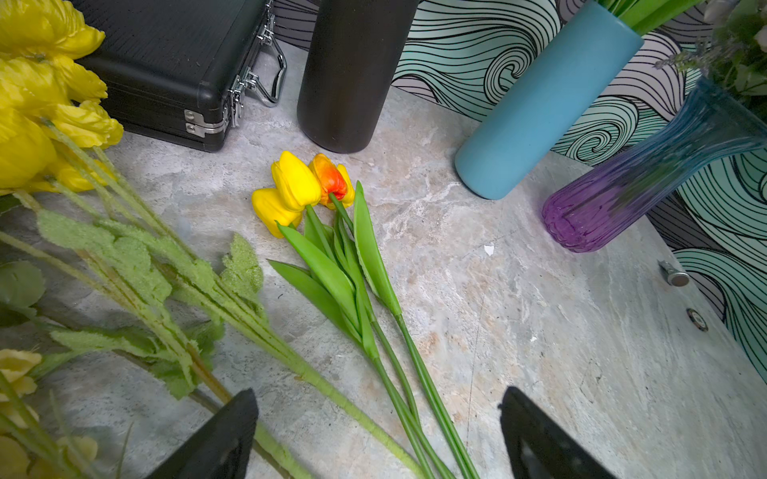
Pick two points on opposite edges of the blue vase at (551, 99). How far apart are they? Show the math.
Real span ≈ 8.3 cm
Opposite edges: (522, 74), (576, 121)
Span in the image = √((576 - 522)² + (121 - 74)²) = 72 px
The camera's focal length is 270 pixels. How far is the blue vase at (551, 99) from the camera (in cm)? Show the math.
Depth = focal length · real span / span in the image = 270 · 8.3 / 72 = 31.1 cm
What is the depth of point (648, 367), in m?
0.37
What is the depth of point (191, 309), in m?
0.20
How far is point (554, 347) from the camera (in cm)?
32.1
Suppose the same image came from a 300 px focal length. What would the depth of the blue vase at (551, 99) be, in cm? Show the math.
Depth = focal length · real span / span in the image = 300 · 8.3 / 72 = 34.6 cm
